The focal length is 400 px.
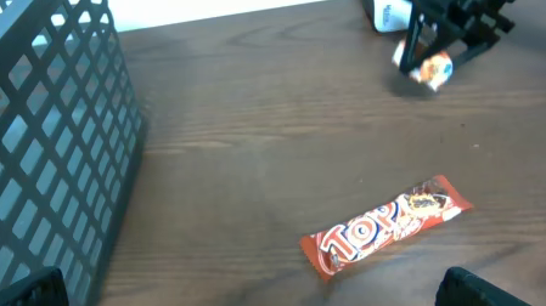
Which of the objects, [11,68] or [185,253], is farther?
[185,253]

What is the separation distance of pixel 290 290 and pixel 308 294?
1.7 cm

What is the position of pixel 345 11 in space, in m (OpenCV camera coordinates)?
(0.128, -0.252, 0.706)

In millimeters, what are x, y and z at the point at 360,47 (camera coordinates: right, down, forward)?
(136, -166, 628)

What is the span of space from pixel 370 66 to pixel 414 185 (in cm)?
22.1

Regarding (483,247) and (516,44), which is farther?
(516,44)

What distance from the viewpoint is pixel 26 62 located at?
0.862ft

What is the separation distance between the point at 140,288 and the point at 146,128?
0.24 m

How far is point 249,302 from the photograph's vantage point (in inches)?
14.79

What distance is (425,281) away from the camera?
377 mm

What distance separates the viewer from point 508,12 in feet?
2.14

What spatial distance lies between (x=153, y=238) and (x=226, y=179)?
10.9 cm

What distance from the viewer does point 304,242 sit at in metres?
0.41

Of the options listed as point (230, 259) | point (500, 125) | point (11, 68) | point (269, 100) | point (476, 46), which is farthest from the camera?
point (269, 100)

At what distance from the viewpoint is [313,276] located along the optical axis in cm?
38.8

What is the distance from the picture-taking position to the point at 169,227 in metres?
0.44

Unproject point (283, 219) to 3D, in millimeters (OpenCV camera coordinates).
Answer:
(11, 72, 433)

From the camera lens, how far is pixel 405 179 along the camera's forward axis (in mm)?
455

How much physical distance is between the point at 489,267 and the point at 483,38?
0.789 feet

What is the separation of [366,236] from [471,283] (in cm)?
32.5

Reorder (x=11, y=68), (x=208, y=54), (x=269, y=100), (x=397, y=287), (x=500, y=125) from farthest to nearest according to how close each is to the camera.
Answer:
(x=208, y=54) > (x=269, y=100) > (x=500, y=125) > (x=397, y=287) > (x=11, y=68)

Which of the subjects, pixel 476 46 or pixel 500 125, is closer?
pixel 476 46

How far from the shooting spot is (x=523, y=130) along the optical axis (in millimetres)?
485
